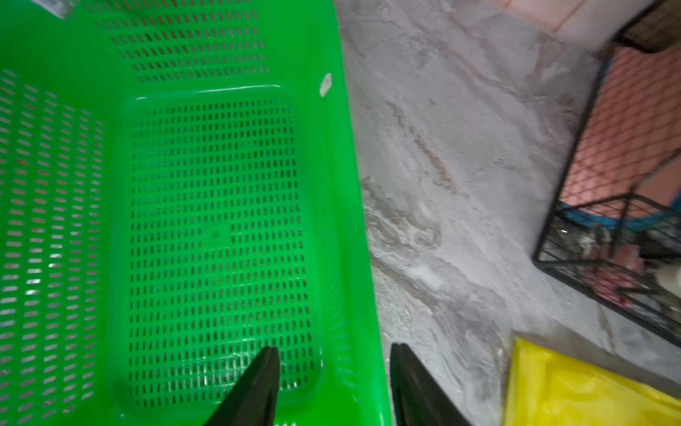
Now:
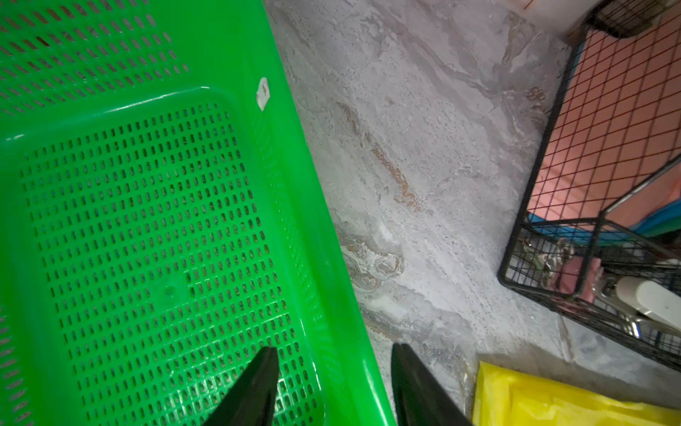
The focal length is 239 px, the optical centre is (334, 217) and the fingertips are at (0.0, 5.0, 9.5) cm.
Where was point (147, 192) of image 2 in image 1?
[217, 155]
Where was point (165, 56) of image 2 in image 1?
[256, 58]
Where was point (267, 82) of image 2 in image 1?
[331, 76]
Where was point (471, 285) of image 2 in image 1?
[505, 264]
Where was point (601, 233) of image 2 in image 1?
[631, 212]
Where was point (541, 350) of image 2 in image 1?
[580, 337]
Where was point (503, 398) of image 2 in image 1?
[540, 373]
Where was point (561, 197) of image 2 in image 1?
[590, 186]
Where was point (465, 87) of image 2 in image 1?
[499, 92]
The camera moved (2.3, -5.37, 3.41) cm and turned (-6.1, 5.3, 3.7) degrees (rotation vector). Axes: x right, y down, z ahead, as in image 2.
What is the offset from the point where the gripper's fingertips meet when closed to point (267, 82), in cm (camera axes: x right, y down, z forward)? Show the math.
In image 1: (331, 76)
Lens distortion: small, but non-square pixels can throw off triangulation
Depth by eye ≈ 13.4 cm
Right of the camera ≈ -3.8 cm
Down from the camera ≈ -7.1 cm
Offset = (right, down, depth) - fingertips = (-3.8, -7.1, 13.4) - (0.0, 5.0, 9.5) = (-3.8, -12.1, 3.9) cm
Would closing now pinch that exact spot? no
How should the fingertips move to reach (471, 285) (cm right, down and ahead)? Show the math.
In image 1: (505, 264)
Lens distortion: small
With the camera's turn undone = (505, 264) rotated by (6.1, -5.3, -3.7) degrees = (473, 226)
Shift in y = 226 - 285 = -59 px
Pixels from centre = 226 - 217 = 9 px
Depth = (focal length * move down - pixels from centre * move ahead) / shift = (239 * (-5.37) - 9 * 3.41) / (-59) = (-1283.43 - 30.69) / (-59) = -1314.12 / (-59) = 22.3 cm
Right of the camera ≈ 12.9 cm
Down from the camera ≈ 5.9 cm
Offset = (right, down, depth) - fingertips = (12.9, 5.9, 22.3) - (0.0, 5.0, 9.5) = (12.9, 0.9, 12.8) cm
Would closing now pinch that exact spot? no
